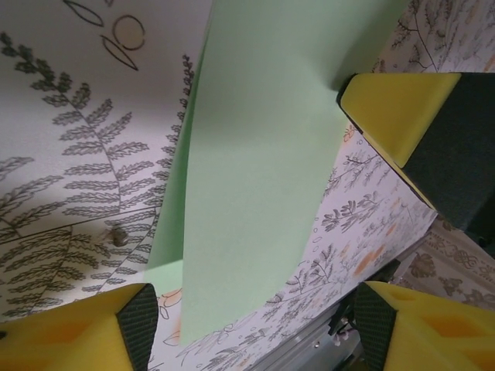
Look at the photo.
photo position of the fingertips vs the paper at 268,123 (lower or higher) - lower
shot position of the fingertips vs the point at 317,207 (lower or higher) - lower
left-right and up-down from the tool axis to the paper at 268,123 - 0.5 cm to the right; 4.3 cm up
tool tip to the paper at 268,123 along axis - 4.6 cm
